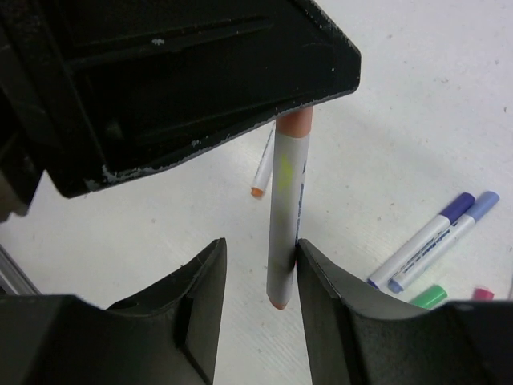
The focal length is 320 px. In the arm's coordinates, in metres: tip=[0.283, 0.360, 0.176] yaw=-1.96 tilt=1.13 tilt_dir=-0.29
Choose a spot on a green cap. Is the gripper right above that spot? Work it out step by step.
Green cap: at (435, 294)
Going straight down, the gripper lands at: (259, 235)
Error right in the picture ≈ 0.116 m
Error up in the picture ≈ -0.036 m
Picture right, in the arm's axes = (cos(yaw), sin(yaw)) = (cos(-1.96), sin(-1.96)) = (-0.379, -0.925)
Picture up, in the arm's axes = (-sin(yaw), cos(yaw)) = (0.925, -0.379)
Move = error right × picture right + error up × picture up = 0.116 × (-0.379, -0.925) + (-0.036) × (0.925, -0.379) = (-0.077, -0.094) m
Goal = tip + move = (0.283, 0.360) + (-0.077, -0.094) = (0.206, 0.266) m
Distance to move = √((-0.077)² + (-0.094)²) = 0.122 m
Lined up (within 0.02 m)? 0.122 ≥ 0.02, so no
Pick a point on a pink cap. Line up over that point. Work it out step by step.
Pink cap: at (482, 294)
Going straight down, the gripper lands at: (259, 235)
Error right in the picture ≈ 0.153 m
Error up in the picture ≈ -0.036 m
Picture right, in the arm's axes = (cos(yaw), sin(yaw)) = (cos(-1.96), sin(-1.96)) = (-0.379, -0.925)
Picture up, in the arm's axes = (-sin(yaw), cos(yaw)) = (0.925, -0.379)
Move = error right × picture right + error up × picture up = 0.153 × (-0.379, -0.925) + (-0.036) × (0.925, -0.379) = (-0.091, -0.128) m
Goal = tip + move = (0.283, 0.360) + (-0.091, -0.128) = (0.192, 0.232) m
Distance to move = √((-0.091)² + (-0.128)²) = 0.157 m
Already lined up (within 0.02 m)? 0.157 ≥ 0.02, so no
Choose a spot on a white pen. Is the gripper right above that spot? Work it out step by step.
White pen: at (486, 200)
Going straight down, the gripper lands at: (259, 235)
Error right in the picture ≈ 0.167 m
Error up in the picture ≈ 0.044 m
Picture right, in the arm's axes = (cos(yaw), sin(yaw)) = (cos(-1.96), sin(-1.96)) = (-0.379, -0.925)
Picture up, in the arm's axes = (-sin(yaw), cos(yaw)) = (0.925, -0.379)
Move = error right × picture right + error up × picture up = 0.167 × (-0.379, -0.925) + 0.044 × (0.925, -0.379) = (-0.023, -0.171) m
Goal = tip + move = (0.283, 0.360) + (-0.023, -0.171) = (0.260, 0.189) m
Distance to move = √((-0.023)² + (-0.171)²) = 0.173 m
Lined up (within 0.02 m)? 0.173 ≥ 0.02, so no
